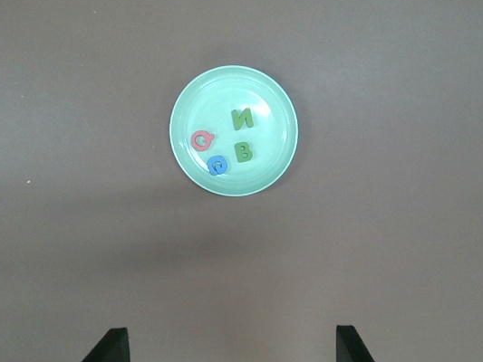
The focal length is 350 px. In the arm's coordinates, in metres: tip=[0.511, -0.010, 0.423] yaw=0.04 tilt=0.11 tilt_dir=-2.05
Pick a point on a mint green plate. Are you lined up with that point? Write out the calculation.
Mint green plate: at (234, 124)
Going straight down, the gripper lands at: (260, 189)
Offset right in the image: about -0.041 m
Offset up in the image: about 0.101 m
Image right, in the arm's axes = (cos(yaw), sin(yaw)) = (cos(0.04), sin(0.04)) = (0.999, 0.040)
Image up, in the arm's axes = (-sin(yaw), cos(yaw)) = (-0.040, 0.999)
Move = offset right * image right + offset up * image up = -0.041 * (0.999, 0.040) + 0.101 * (-0.040, 0.999) = (-0.045, 0.099) m
New position = tip + move = (0.511, -0.010) + (-0.045, 0.099) = (0.466, 0.089) m
Length of the move = sqrt((-0.045)^2 + 0.099^2) = 0.109 m
Lined up (within 0.02 m)? 0.109 >= 0.02, so no
